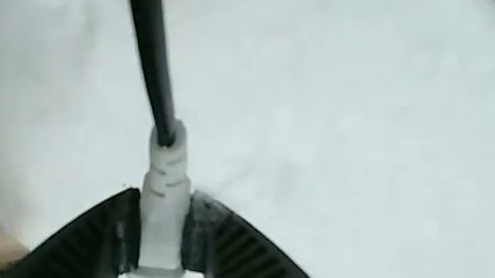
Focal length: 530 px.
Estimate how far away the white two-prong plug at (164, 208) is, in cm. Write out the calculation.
Physical size ≈ 1.1 cm
Opposite edges: (141, 206), (188, 212)
Size in pixels = √((188 − 141)² + (212 − 206)²) = 47 px
Distance = focal length × physical size / size in pixels = 530 × 1.1 / 47 = 12.4 cm
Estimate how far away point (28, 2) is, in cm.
17.2
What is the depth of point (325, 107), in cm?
18.2
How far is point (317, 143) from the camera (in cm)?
18.9
